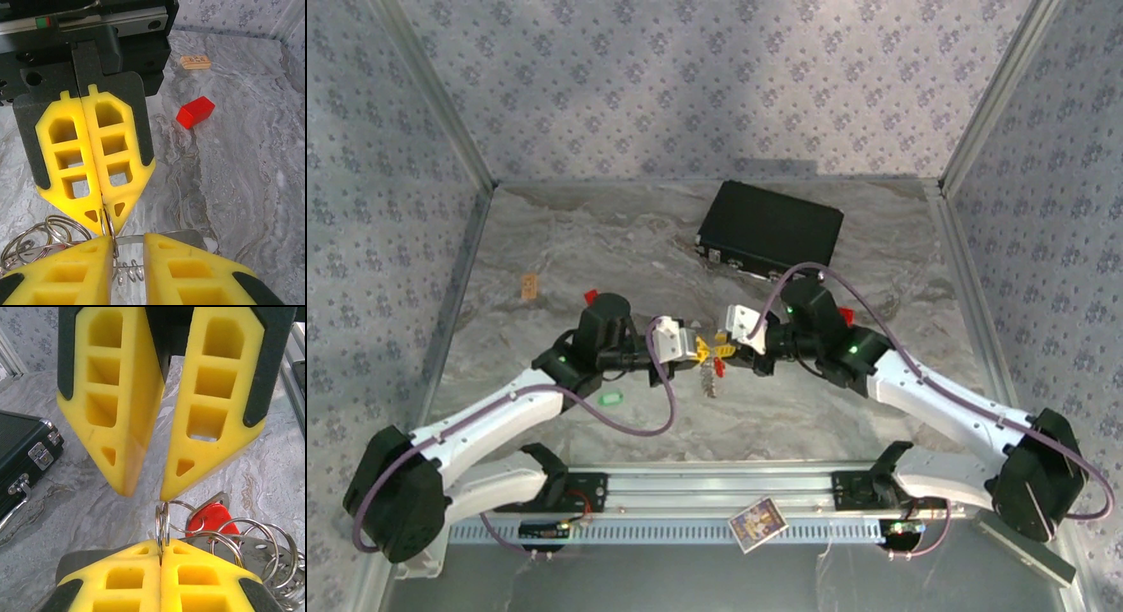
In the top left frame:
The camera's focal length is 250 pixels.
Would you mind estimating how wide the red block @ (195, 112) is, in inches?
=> Looks like 1.5 in.
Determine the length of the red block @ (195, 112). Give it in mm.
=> close to 67 mm
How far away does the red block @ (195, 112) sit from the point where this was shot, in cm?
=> It's about 40.6 cm away.
